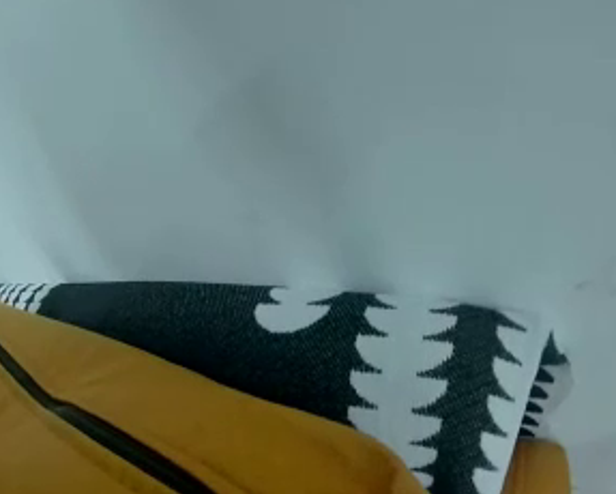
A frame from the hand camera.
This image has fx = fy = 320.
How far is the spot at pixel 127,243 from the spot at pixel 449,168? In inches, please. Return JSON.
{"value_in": 9.8}

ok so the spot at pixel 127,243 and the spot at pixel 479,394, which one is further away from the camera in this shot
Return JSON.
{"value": "spot at pixel 127,243"}

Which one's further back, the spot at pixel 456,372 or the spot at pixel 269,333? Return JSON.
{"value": "spot at pixel 269,333"}

